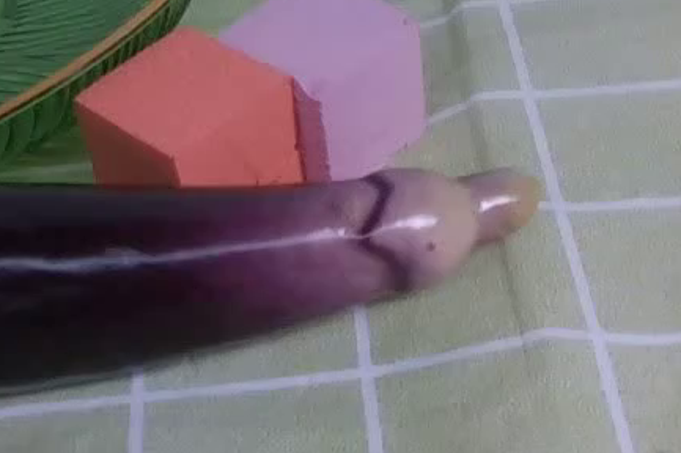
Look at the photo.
Q: To set a block down between the pink block at x=320, y=30 and the orange block at x=187, y=117 in the image, which side of the orange block at x=187, y=117 should it go on, right or left?
A: right
Q: With image rows numbered from the top starting at zero, is the row number of the orange block at x=187, y=117 larger than that of the pink block at x=320, y=30?
A: yes
Q: If this photo were rotated a quarter turn clockwise, which part would the orange block at x=187, y=117 end up in, top or bottom?
A: top
